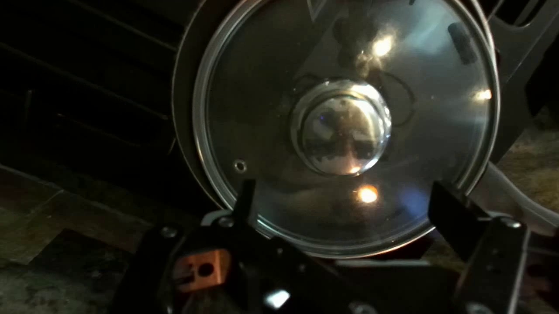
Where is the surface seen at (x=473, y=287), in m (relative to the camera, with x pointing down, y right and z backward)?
(0.030, 0.045, -0.075)

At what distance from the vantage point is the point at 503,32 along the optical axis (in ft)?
0.808

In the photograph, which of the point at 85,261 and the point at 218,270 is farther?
the point at 85,261

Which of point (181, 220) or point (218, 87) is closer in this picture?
point (218, 87)

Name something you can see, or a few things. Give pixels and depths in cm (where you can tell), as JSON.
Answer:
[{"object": "pan", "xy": [184, 104], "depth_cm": 19.7}, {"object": "shiny knob", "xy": [343, 135]}]

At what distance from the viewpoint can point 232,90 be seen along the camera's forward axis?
0.197m

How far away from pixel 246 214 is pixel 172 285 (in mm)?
42

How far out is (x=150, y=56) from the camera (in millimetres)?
316

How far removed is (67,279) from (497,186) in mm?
296

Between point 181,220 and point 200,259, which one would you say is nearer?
point 200,259

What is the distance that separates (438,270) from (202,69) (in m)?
0.159

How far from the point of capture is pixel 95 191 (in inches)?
13.17

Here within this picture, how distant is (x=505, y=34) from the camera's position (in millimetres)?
247

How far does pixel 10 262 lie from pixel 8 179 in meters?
0.163

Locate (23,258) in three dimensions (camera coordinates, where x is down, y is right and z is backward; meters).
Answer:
(0.079, -0.203, -0.252)

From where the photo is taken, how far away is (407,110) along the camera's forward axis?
0.200 m

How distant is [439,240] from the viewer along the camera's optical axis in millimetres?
348

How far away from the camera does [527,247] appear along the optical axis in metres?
0.099
